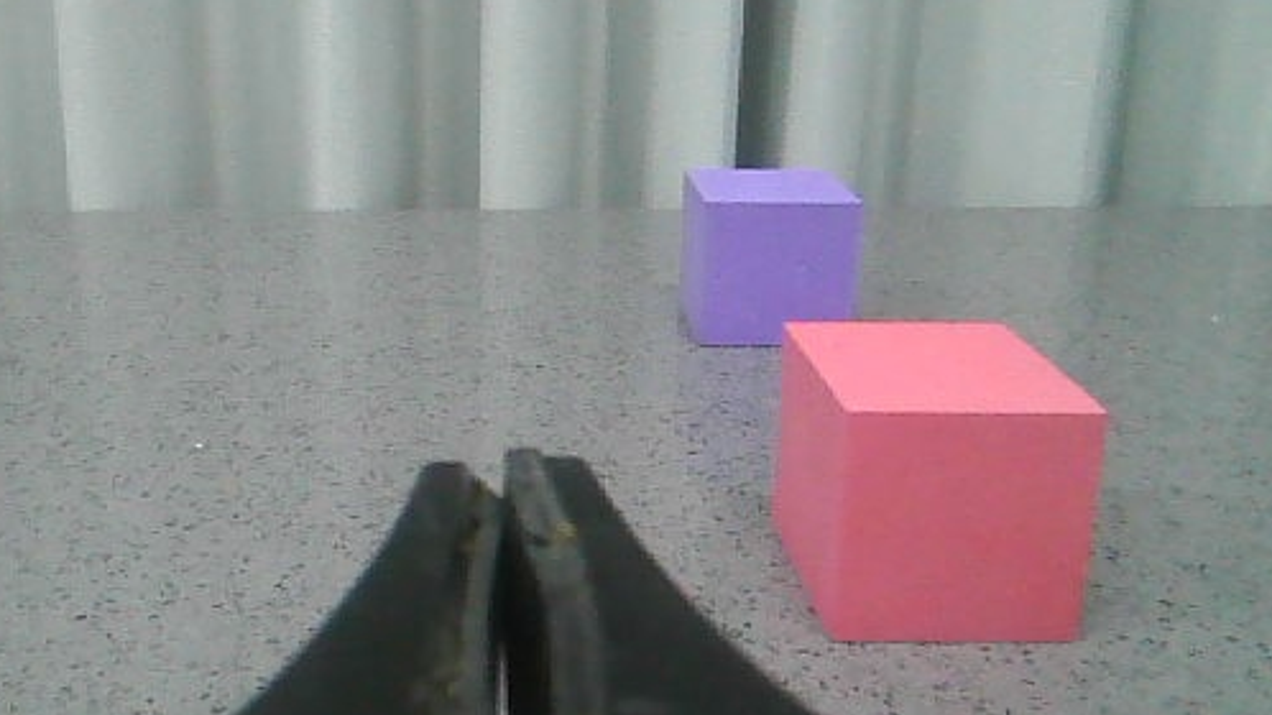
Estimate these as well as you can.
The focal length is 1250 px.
width (the pinkish-red cube @ (936, 478))	0.08 meters
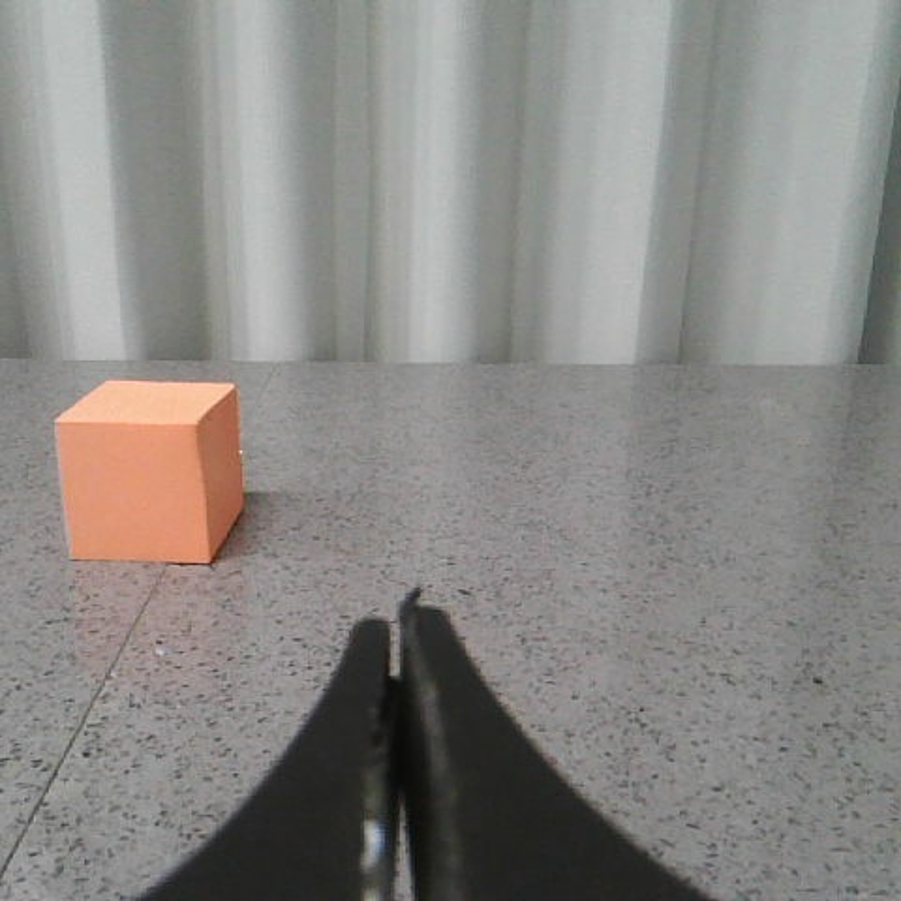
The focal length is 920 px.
width (the orange cube)	0.08 meters
